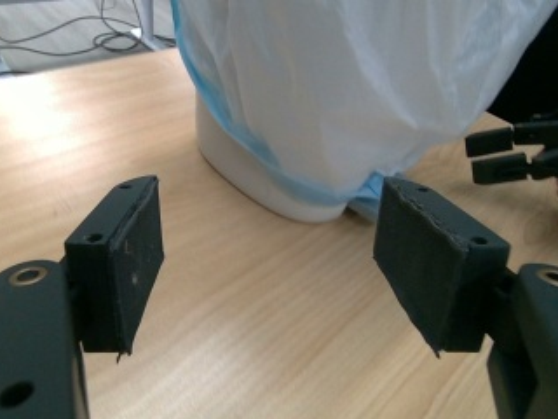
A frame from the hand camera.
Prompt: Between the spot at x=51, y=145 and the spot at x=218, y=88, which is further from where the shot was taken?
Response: The spot at x=51, y=145.

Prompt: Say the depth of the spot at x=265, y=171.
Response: Approximately 12.0 inches.

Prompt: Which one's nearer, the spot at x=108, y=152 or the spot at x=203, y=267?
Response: The spot at x=203, y=267.

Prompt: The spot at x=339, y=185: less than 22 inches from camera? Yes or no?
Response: Yes.

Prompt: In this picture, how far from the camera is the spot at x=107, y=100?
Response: Approximately 16.2 inches.

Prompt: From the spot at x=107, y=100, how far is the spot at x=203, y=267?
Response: Approximately 10.0 inches.

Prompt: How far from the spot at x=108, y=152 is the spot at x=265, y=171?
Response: Approximately 6.3 inches.

